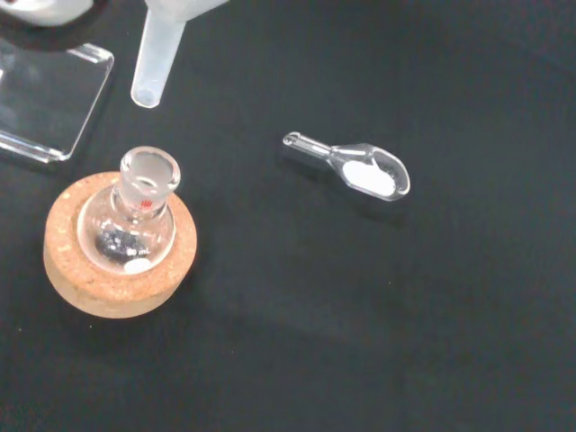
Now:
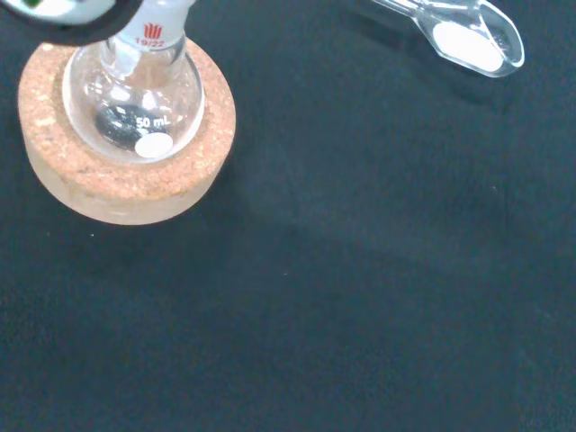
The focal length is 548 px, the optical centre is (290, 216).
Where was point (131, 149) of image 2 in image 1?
[124, 265]
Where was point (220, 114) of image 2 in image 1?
[185, 238]
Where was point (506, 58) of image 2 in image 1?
[396, 187]
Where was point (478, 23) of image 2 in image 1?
[371, 164]
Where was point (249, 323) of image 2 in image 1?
[205, 390]
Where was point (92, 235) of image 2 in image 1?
[90, 326]
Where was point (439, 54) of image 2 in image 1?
[348, 185]
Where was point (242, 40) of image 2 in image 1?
[201, 179]
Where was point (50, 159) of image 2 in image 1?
[68, 274]
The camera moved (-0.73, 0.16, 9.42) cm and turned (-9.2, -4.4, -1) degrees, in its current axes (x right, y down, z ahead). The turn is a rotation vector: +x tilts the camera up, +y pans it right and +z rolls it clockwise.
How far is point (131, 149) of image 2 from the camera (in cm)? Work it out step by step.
Same point in image 1: (124, 265)
Lens distortion: small
Corrected for the turn = (124, 265) rotated by (9.2, 4.4, 1) degrees = (169, 174)
Parallax in x = 169 - 131 = 38 px
Pixels from centre = 169 - 290 = -121 px
Depth = (focal length * move right - pixels from centre * move ahead) / parallax = (548 * (-0.73) - (-121) * 9.42) / 38 = (-400.04 - (-1139.82)) / 38 = 739.78 / 38 = 19.5 cm
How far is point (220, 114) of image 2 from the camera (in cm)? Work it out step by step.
Same point in image 1: (185, 238)
Lens distortion: small
Corrected for the turn = (185, 238) rotated by (9.2, 4.4, 1) degrees = (228, 148)
Parallax in y = 148 - 114 = 34 px
Pixels from centre = 148 - 216 = -68 px
Depth = (focal length * move down - pixels from centre * move ahead) / parallax = (548 * 0.16 - (-68) * 9.42) / 34 = (87.68 - (-640.56)) / 34 = 728.24 / 34 = 21.4 cm
